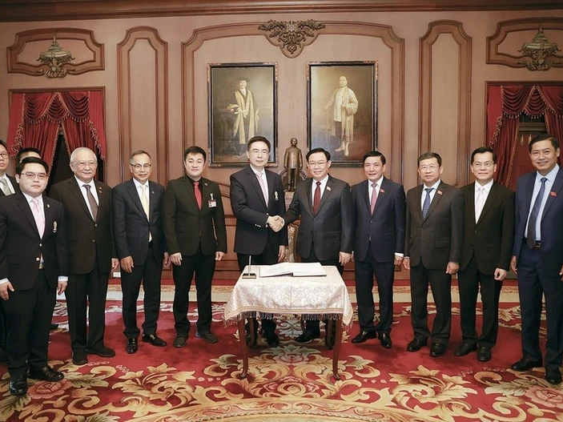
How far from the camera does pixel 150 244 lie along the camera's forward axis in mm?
3491

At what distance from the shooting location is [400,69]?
6251 mm

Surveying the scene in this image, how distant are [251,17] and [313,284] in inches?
190

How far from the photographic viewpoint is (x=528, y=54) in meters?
6.17

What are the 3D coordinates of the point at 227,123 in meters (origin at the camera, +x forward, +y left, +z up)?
(6.37, 0.79, 1.27)

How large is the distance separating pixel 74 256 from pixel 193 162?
44.3 inches

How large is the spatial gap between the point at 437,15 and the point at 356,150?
2.18 m

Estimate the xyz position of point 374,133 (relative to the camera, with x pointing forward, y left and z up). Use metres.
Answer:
(6.31, -1.33, 1.11)

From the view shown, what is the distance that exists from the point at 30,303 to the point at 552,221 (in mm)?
3365

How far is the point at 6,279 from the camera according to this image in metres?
2.62

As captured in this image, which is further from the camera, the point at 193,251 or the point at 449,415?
the point at 193,251

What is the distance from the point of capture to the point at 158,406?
2547 mm

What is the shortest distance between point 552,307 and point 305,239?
1.76 meters

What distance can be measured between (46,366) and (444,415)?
2.52 m

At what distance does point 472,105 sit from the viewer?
628 centimetres

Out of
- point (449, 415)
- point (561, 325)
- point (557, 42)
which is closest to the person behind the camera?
point (449, 415)

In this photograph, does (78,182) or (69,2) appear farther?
(69,2)

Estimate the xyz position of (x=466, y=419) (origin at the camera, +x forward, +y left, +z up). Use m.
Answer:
(2.43, -1.01, -1.14)

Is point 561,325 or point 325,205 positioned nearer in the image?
point 561,325

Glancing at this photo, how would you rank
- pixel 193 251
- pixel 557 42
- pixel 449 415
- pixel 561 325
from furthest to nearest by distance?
pixel 557 42
pixel 193 251
pixel 561 325
pixel 449 415

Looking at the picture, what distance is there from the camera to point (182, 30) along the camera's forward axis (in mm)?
6328

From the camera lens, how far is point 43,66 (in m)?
6.39

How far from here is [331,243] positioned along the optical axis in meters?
3.53
